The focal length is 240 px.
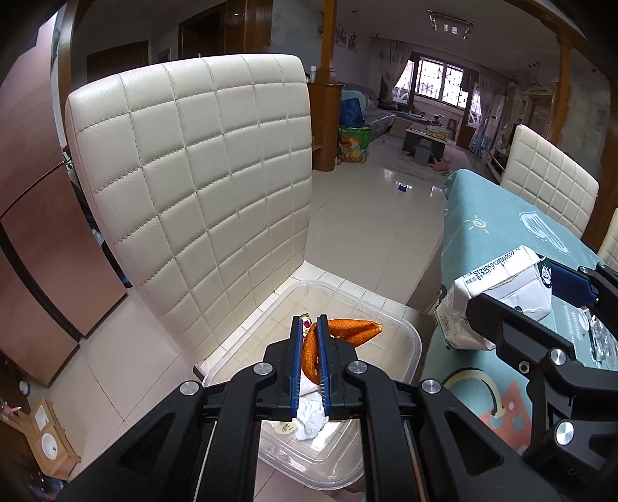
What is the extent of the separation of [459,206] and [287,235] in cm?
34.5

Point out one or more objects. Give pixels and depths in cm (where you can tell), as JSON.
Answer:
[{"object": "clear plastic bin", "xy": [413, 344]}, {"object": "carton", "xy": [502, 294], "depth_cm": 7.8}]

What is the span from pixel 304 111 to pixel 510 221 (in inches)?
16.46

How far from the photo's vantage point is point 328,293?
14.69 inches

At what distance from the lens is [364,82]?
3977 millimetres

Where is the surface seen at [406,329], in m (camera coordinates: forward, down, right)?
(0.313, 0.097, 0.141)

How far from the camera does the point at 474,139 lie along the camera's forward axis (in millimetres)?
3667

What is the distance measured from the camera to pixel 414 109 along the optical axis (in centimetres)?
430.9

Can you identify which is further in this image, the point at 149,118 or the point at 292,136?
the point at 292,136

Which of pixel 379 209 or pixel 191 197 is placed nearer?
pixel 191 197

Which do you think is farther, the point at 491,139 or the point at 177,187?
the point at 491,139

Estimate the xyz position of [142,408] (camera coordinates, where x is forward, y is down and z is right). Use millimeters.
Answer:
(629, 577, -660)

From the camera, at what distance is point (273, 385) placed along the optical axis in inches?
2.90

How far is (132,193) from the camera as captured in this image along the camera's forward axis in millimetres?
190

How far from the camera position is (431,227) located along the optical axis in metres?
1.604

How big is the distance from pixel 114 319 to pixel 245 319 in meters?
0.964

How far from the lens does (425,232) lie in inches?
61.02

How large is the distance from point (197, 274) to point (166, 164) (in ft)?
0.540
